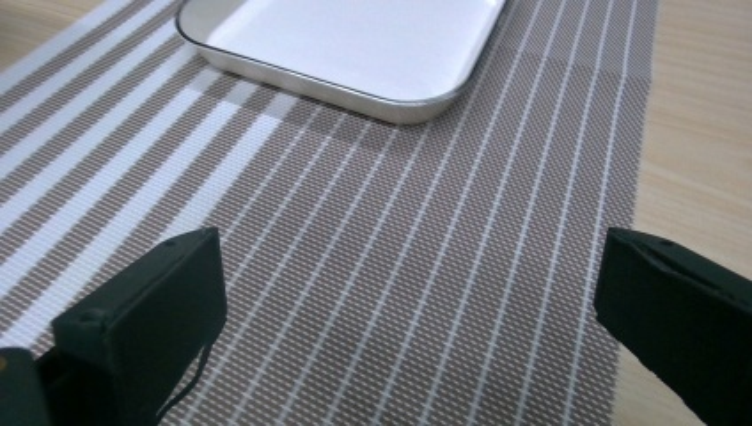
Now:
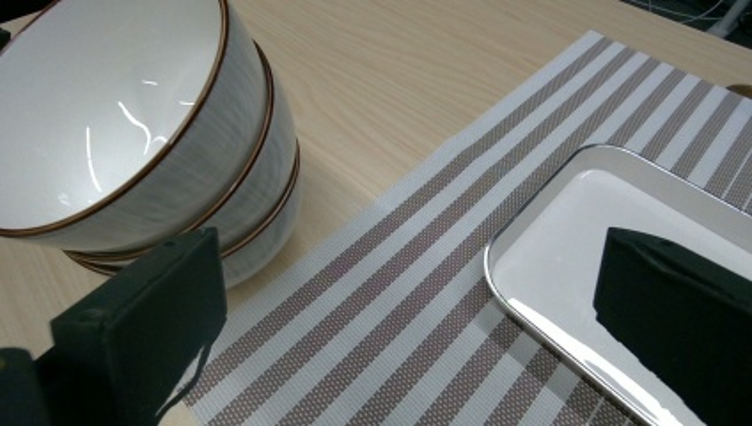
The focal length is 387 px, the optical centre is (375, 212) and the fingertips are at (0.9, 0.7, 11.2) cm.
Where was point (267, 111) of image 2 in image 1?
out of view
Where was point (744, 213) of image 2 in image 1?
out of view
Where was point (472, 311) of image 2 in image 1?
[187, 79]
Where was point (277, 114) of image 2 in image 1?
out of view
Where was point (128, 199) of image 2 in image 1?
out of view
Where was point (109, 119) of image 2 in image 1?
out of view
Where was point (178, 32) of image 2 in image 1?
out of view
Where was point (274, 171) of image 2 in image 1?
out of view
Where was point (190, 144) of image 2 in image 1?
out of view
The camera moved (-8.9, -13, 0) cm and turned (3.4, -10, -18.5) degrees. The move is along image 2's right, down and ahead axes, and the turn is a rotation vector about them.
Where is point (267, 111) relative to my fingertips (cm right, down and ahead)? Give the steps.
In image 1: out of view, so can't triangulate
Depth by eye ≈ 14.8 cm
Right of the camera = (x - centre x) × depth / focal length = (267 - 375) × 14.8 / 387 = -4.1 cm
Down from the camera = (y - centre y) × depth / focal length = (111 - 212) × 14.8 / 387 = -3.9 cm
From the fingertips = (right, down, depth) - fingertips = (-4.1, -3.9, 14.8) - (0.9, 0.7, 11.2) = (-5.0, -4.6, 3.6) cm
Between the fingers? no
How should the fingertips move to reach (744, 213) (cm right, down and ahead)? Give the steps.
In image 1: out of view, so can't triangulate
Depth by eye ≈ 22.6 cm
Right of the camera ≈ 21.7 cm
Down from the camera ≈ 0.1 cm
From the fingertips = (right, down, depth) - fingertips = (21.7, 0.1, 22.6) - (0.9, 0.7, 11.2) = (20.8, -0.6, 11.4) cm
Between the fingers? no
